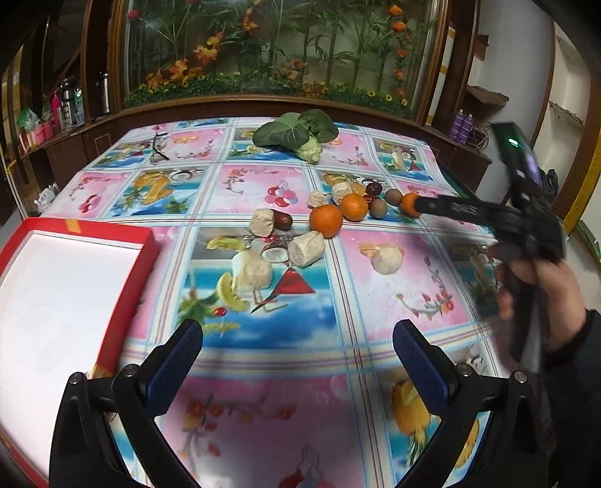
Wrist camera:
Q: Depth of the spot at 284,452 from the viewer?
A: 9.5 cm.
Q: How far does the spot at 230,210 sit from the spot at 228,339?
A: 14.2 cm.
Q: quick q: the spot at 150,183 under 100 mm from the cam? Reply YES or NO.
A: NO.
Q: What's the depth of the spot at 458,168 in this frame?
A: 106.3 cm.
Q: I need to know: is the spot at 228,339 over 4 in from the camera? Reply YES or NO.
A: YES.
